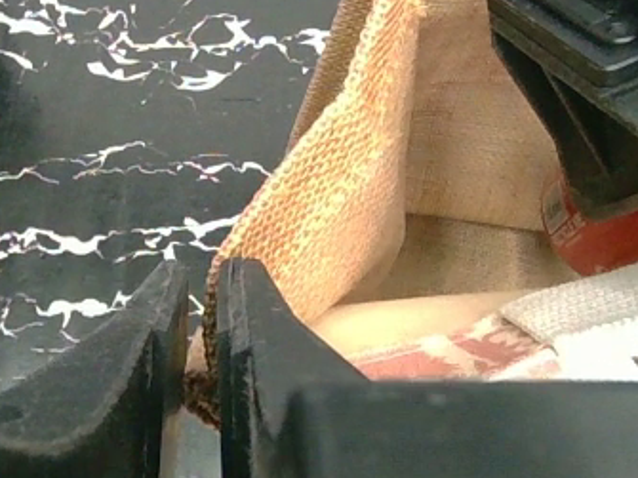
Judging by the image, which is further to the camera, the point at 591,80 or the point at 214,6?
the point at 214,6

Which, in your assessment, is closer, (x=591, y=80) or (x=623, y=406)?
(x=623, y=406)

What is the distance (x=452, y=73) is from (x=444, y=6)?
0.03m

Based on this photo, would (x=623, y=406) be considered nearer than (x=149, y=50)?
Yes

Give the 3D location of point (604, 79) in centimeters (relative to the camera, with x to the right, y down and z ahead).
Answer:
(5.6, -3.2, 15.0)

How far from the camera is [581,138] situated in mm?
196

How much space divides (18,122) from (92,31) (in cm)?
7.0

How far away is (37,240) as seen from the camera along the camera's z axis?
1.241 ft

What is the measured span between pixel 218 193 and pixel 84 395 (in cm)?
32.2

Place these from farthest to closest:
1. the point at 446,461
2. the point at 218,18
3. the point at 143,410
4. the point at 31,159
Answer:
the point at 218,18 → the point at 31,159 → the point at 143,410 → the point at 446,461

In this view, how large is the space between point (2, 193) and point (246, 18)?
171 millimetres

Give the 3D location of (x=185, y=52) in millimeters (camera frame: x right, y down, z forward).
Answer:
(-77, -108, 421)

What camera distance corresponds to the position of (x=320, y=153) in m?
0.15

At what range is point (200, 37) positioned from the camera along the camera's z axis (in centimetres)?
42.5

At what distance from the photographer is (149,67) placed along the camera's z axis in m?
0.42

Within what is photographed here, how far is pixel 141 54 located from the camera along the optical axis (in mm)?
418

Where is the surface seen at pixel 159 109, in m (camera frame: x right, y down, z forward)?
(-0.089, -0.072, 0.408)

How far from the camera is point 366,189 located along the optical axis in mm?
168

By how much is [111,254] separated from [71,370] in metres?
0.30

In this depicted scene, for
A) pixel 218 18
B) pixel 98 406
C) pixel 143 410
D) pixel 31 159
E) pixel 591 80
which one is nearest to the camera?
pixel 98 406

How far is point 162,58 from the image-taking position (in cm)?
41.8

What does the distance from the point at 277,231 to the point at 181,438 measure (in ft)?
0.76

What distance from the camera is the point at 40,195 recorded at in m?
0.39
